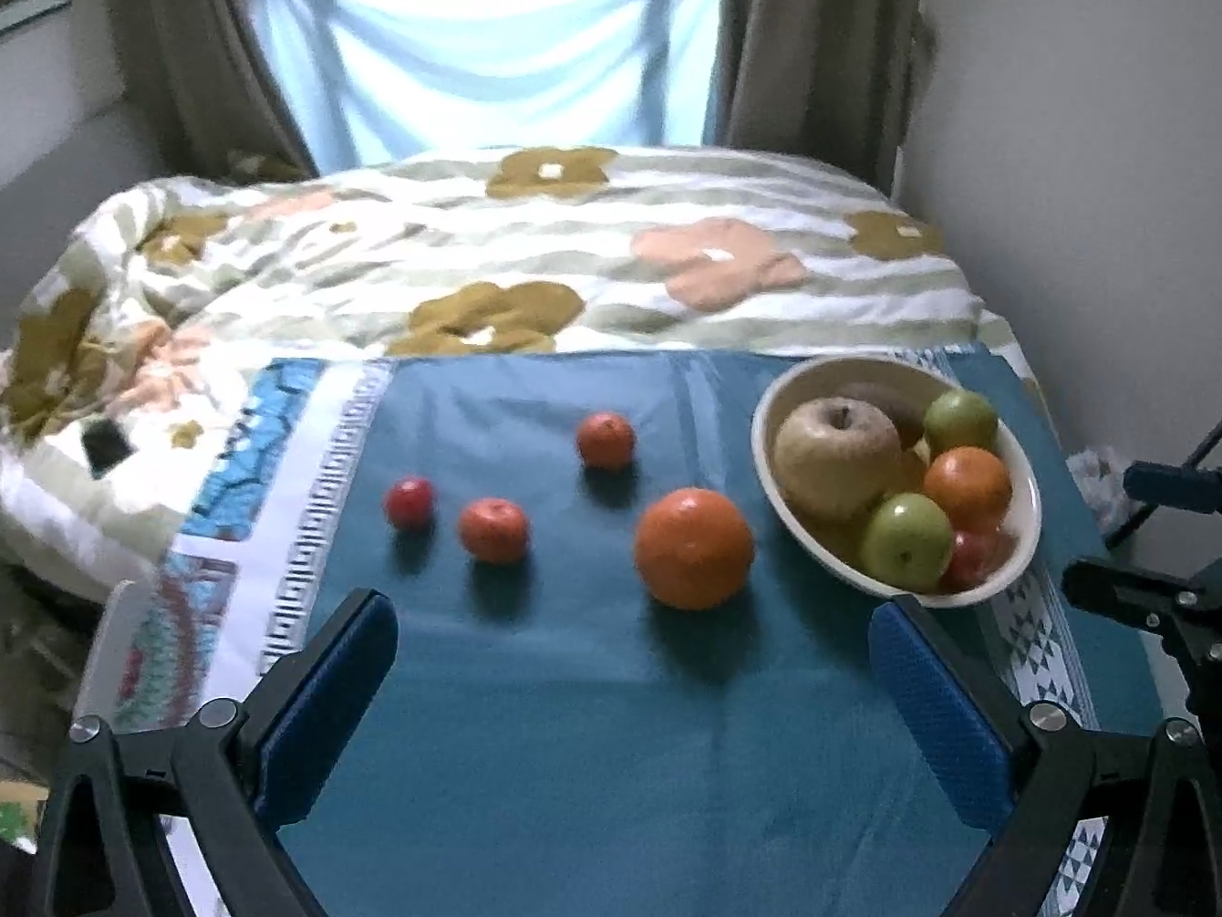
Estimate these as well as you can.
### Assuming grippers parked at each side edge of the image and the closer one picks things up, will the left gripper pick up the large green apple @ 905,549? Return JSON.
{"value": "no"}

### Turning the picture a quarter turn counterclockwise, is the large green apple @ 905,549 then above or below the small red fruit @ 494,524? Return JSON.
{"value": "above"}

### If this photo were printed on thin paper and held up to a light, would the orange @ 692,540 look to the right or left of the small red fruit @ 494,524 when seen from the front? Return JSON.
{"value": "right"}

